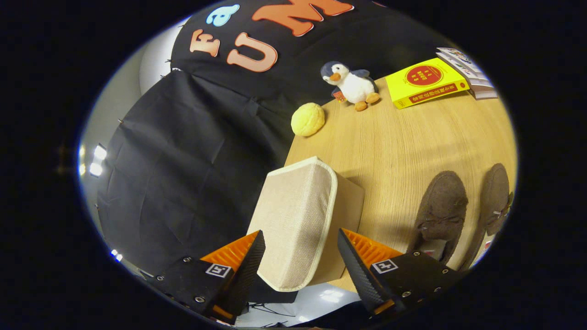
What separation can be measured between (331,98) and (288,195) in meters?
0.778

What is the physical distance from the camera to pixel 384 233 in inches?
9.58

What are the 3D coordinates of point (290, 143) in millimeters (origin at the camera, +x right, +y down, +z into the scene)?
(-55, -251, 1169)

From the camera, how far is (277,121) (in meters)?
1.088

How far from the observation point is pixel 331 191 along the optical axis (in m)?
0.237

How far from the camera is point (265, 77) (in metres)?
0.744

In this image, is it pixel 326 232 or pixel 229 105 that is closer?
pixel 326 232

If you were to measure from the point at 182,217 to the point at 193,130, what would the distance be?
2.126 feet

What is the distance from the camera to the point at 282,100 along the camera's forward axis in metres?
0.961

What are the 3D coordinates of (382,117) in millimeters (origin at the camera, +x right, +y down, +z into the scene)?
(255, -187, 378)

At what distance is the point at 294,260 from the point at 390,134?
39.4 centimetres

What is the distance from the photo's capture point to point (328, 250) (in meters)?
0.211

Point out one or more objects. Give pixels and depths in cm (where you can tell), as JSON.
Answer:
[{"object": "yellow book", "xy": [426, 81]}, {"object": "beige fabric storage box", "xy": [298, 220], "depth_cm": 20.8}, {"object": "yellow round bun-like toy", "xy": [307, 118], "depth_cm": 57.7}, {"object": "plush penguin", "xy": [351, 85], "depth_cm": 40.5}]

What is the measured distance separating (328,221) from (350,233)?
0.323ft

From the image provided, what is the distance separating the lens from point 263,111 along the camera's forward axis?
1023 mm

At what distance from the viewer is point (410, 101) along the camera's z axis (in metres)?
0.276

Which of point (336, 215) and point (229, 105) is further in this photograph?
point (229, 105)

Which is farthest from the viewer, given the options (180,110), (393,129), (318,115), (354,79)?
(180,110)
